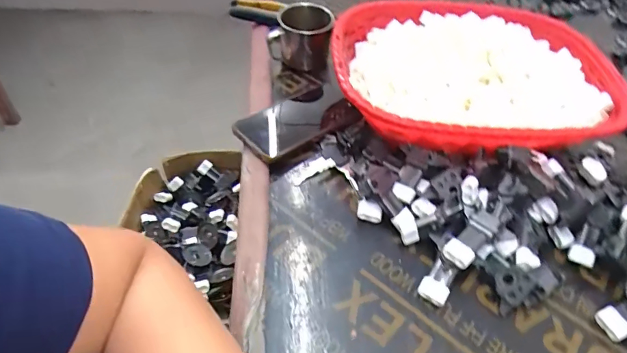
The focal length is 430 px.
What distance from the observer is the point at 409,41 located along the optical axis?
0.579m

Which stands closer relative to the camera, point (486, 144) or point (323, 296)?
point (323, 296)

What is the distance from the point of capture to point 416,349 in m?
0.377

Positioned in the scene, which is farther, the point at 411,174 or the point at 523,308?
the point at 411,174

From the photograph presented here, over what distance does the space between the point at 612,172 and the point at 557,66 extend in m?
0.156

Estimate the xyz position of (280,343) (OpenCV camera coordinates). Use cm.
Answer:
(-2.8, 14.4, 37.5)

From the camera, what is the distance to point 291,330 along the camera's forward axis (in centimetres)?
38.3

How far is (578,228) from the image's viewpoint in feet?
1.426

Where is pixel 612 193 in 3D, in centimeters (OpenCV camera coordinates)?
(31.8, 1.8, 44.9)

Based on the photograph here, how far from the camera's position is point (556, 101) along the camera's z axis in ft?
1.712

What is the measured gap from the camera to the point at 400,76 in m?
0.554

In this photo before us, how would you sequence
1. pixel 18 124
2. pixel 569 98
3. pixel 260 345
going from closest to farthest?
pixel 260 345 < pixel 569 98 < pixel 18 124

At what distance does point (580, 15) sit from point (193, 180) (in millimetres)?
798

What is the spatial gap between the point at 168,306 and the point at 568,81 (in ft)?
1.747

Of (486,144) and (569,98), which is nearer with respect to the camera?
(486,144)

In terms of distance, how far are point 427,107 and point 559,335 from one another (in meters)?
0.296

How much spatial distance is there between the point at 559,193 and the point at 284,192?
0.285 metres

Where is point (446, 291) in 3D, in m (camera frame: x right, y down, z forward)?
(0.124, 0.107, 0.398)

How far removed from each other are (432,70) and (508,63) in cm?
9.6

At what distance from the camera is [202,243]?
67.2 centimetres

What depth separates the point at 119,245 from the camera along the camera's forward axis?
1.128 ft

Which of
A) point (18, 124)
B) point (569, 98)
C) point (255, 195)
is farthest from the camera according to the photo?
point (18, 124)

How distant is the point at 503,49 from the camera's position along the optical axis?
1.846 ft
